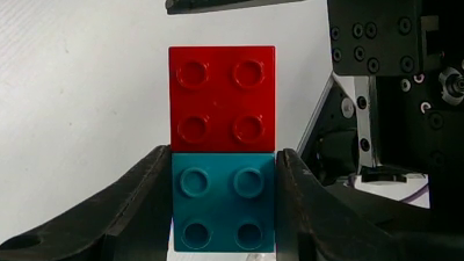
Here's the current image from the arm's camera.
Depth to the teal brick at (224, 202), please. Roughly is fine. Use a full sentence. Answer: The distance between the camera and the teal brick at (224, 202) comes out to 133 mm.
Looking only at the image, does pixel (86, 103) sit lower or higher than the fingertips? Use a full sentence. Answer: Pixel (86, 103) is higher in the image.
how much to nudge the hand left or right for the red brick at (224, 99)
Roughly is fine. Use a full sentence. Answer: The lateral offset of the red brick at (224, 99) from the gripper fingertips is 2 mm to the right.
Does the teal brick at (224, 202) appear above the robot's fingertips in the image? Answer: No.
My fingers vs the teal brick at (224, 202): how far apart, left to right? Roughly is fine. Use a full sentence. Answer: Seen from the wrist camera, the teal brick at (224, 202) is offset from the fingertips by 2 mm to the right.
